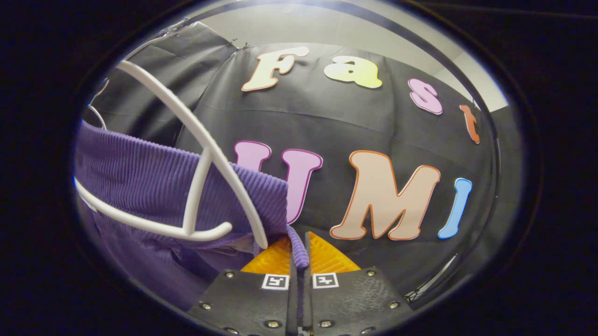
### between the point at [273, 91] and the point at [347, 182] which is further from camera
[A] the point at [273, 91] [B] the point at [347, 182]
[A]

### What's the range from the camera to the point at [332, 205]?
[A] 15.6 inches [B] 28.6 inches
[A]

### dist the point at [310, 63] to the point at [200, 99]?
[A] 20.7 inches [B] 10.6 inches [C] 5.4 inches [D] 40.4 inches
[A]

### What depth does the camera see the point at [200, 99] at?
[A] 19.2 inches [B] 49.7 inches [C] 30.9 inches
[A]

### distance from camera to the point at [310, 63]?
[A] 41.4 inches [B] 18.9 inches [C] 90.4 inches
[B]

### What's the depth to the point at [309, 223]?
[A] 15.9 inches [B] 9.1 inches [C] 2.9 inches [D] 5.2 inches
[A]

